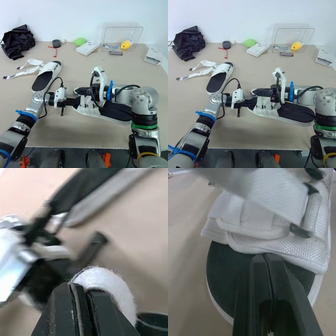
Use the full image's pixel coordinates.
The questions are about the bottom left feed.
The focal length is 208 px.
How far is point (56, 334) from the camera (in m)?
0.060
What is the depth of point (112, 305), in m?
0.072
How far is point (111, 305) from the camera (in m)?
0.071
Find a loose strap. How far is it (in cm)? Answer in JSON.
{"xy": [109, 286], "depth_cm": 9.1}
